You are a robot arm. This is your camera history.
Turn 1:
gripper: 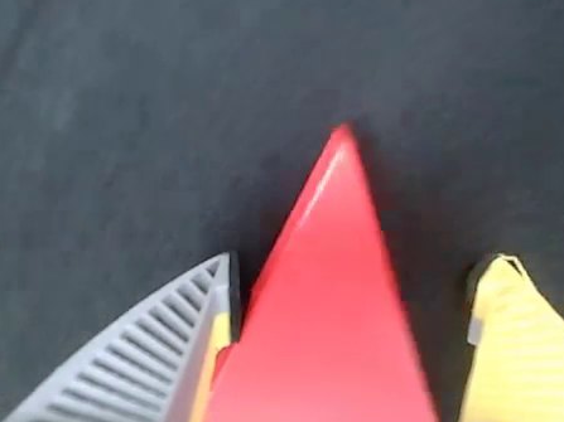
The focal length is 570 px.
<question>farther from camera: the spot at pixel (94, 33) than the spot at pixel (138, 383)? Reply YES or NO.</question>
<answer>YES</answer>
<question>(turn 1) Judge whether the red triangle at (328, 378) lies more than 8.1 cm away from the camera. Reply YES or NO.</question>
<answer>YES</answer>
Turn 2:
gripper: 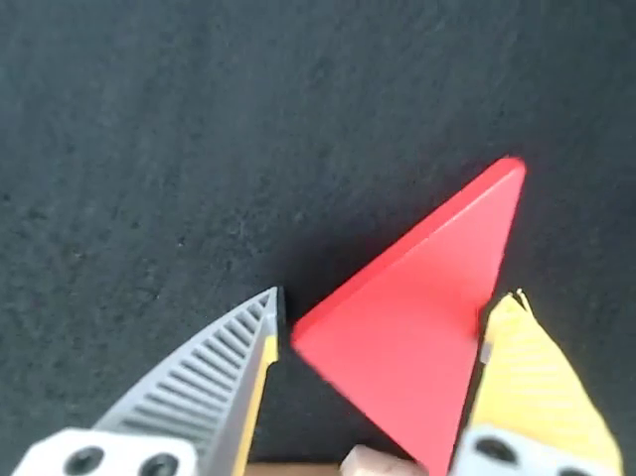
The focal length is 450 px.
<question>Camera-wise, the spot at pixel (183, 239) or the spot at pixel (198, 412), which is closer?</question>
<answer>the spot at pixel (198, 412)</answer>
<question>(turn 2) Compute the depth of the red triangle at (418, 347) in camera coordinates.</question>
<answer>12.1 cm</answer>
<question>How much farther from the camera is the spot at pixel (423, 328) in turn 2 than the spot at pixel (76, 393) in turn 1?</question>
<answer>3.1 cm</answer>
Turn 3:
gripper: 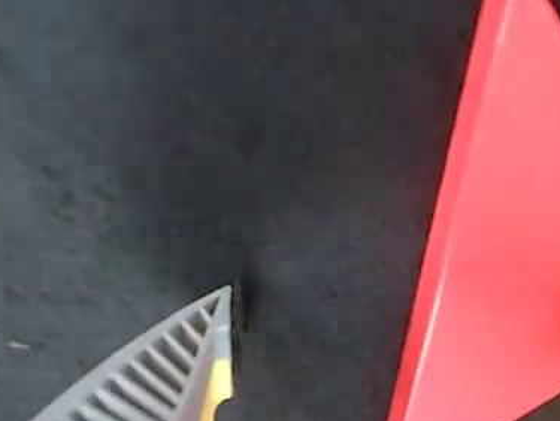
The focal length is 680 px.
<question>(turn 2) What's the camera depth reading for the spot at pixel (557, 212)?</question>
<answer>11.5 cm</answer>
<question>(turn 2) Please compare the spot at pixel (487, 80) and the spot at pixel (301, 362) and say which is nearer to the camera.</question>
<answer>the spot at pixel (487, 80)</answer>
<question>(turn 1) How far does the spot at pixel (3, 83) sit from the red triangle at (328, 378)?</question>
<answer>9.3 cm</answer>
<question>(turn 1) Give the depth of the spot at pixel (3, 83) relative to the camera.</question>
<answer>11.5 cm</answer>
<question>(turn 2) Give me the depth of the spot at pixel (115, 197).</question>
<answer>11.0 cm</answer>
